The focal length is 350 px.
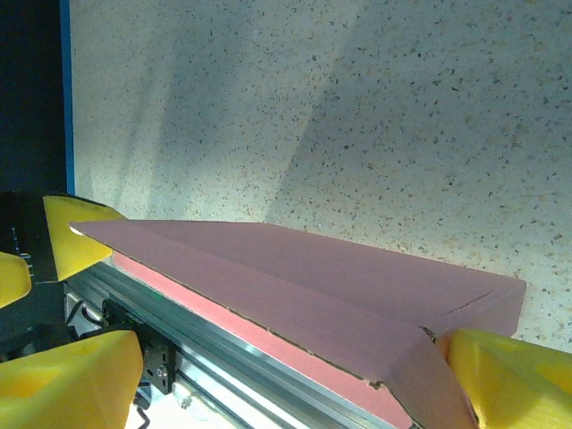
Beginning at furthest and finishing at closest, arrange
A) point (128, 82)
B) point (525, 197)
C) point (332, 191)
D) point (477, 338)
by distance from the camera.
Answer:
point (128, 82) > point (332, 191) > point (525, 197) > point (477, 338)

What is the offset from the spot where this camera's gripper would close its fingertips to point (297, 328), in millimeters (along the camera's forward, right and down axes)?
(-7, 1, -8)

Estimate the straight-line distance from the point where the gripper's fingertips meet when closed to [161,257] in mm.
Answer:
70

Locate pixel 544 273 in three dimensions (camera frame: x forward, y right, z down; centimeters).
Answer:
(18.0, 13.4, 2.9)

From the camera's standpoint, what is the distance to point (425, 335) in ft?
0.276

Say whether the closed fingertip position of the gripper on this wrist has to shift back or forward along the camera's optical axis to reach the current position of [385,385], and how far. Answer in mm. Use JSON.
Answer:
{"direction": "back", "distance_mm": 28}

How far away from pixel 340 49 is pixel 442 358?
8.89 inches

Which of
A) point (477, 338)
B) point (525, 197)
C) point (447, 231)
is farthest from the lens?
point (447, 231)

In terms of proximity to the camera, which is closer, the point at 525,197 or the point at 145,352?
the point at 525,197

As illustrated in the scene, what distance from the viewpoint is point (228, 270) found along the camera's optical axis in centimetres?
12.8

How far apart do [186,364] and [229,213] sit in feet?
0.674

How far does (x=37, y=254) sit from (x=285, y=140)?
0.641 feet

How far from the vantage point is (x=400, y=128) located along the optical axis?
0.225 m

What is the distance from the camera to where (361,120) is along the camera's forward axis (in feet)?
0.795

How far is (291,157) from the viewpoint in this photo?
0.286 meters

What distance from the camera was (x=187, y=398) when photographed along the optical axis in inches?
16.51

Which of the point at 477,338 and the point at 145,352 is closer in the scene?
the point at 477,338

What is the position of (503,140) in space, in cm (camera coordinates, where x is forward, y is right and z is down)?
(18.8, 11.7, -4.2)

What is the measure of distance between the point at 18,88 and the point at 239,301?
0.729 m

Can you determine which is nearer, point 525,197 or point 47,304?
point 525,197

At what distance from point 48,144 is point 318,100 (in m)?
0.616

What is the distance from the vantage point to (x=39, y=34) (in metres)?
0.620

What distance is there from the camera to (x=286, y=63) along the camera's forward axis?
11.11 inches

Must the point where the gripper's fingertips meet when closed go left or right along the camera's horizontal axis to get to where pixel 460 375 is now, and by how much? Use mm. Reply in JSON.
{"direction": "right", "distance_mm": 42}

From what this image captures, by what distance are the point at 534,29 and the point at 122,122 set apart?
1.533 feet

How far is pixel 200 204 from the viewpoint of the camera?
374 millimetres

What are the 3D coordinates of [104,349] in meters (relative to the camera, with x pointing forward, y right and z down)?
(0.078, -0.041, 0.029)
